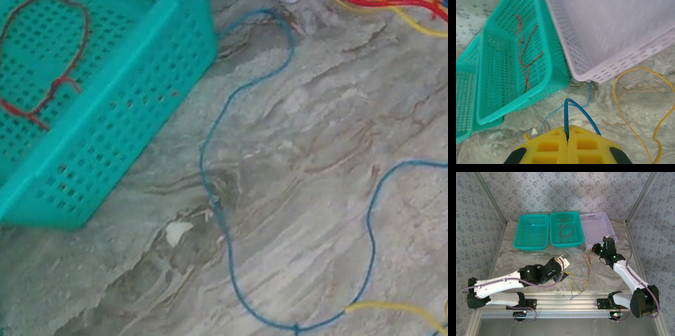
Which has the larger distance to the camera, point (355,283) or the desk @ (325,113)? The desk @ (325,113).
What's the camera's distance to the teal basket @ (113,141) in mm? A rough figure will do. About 393 mm.
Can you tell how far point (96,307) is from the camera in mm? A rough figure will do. About 395 mm.
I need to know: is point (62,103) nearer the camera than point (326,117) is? No.
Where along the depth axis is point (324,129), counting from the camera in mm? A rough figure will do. About 385 mm.
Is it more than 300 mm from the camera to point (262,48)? Yes.
